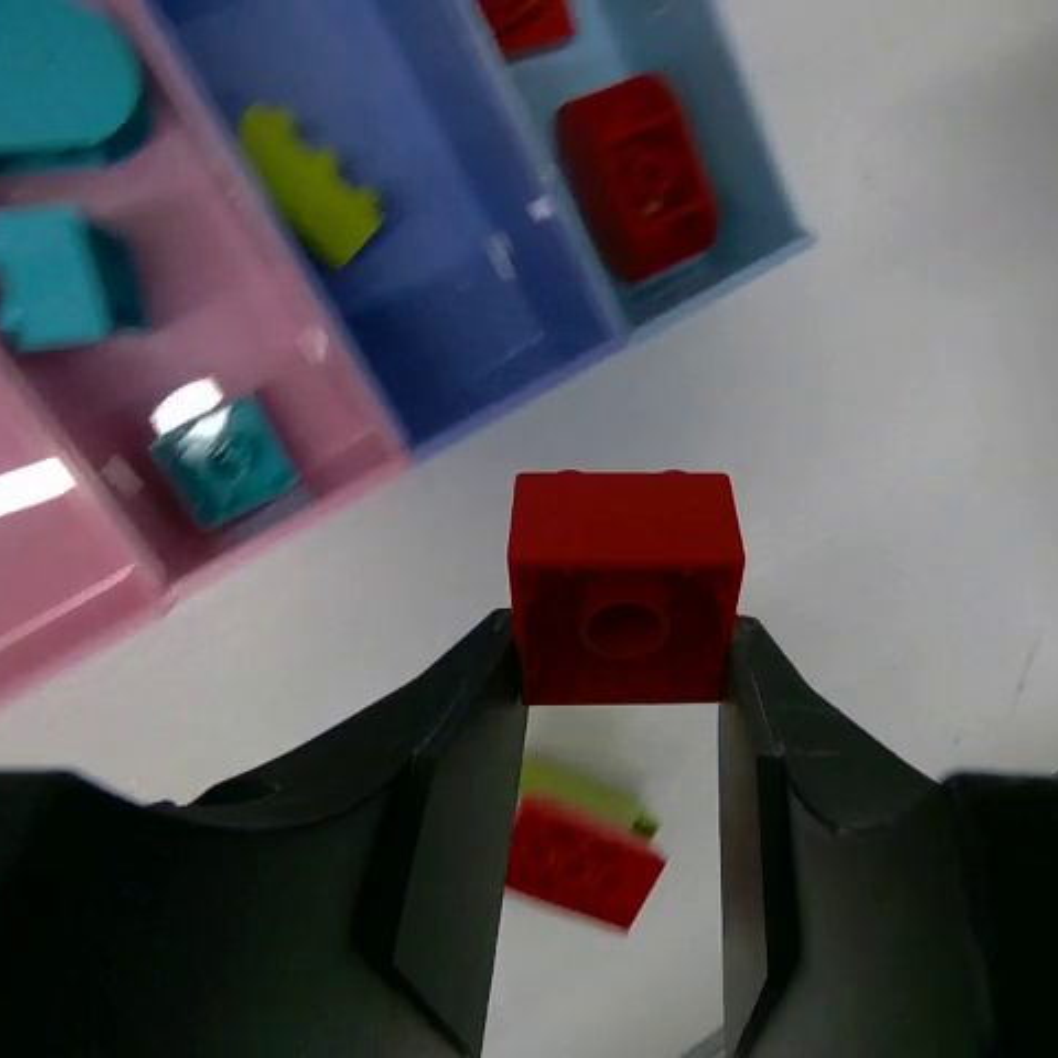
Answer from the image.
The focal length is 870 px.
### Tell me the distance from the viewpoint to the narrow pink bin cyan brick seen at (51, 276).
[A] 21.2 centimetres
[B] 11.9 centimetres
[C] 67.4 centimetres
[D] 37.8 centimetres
A

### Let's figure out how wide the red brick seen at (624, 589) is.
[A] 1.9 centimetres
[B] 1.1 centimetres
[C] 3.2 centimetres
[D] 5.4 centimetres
C

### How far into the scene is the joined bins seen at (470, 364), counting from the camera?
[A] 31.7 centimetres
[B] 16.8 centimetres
A

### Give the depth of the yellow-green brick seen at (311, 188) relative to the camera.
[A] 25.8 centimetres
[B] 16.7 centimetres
A

